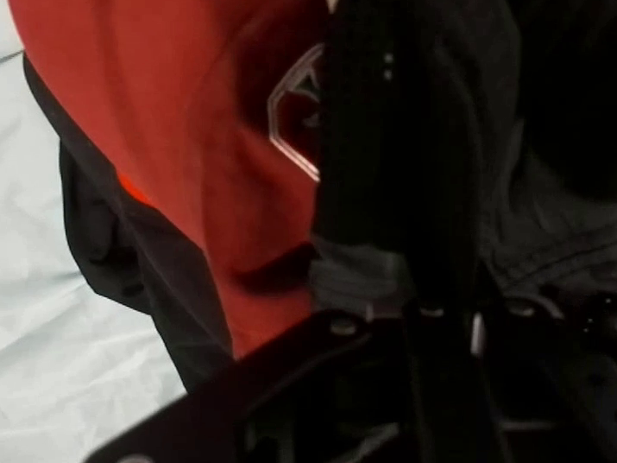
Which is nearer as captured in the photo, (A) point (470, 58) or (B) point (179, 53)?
(A) point (470, 58)

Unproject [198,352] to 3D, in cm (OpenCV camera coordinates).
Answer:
(-6.0, 6.6, 34.8)

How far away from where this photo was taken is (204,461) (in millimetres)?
88

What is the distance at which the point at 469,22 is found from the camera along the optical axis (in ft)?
0.43

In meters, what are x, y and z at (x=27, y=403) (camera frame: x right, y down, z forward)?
(-0.232, 0.142, 0.532)

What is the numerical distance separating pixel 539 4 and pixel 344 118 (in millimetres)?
73

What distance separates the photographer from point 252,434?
0.311 feet

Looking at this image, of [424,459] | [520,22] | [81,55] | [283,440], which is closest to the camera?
[424,459]

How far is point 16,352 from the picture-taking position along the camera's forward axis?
1.620 ft

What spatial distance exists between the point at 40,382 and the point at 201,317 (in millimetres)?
292

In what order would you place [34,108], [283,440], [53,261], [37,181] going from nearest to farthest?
[283,440] → [34,108] → [37,181] → [53,261]

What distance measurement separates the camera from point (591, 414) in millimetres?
89

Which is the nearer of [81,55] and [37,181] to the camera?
[81,55]

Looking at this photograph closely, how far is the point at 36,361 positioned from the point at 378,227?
1.411 ft

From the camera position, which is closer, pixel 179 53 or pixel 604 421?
pixel 604 421

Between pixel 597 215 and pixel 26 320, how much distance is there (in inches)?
16.35

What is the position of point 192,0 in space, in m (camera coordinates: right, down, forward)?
(-0.032, -0.063, 0.174)

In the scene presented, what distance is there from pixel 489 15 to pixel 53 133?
0.29 m

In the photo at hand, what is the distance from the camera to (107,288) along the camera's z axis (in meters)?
0.38

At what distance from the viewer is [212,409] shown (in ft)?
0.32

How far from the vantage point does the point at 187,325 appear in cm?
33.3

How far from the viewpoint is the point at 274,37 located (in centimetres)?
17.1

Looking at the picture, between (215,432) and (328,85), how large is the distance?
0.08 m
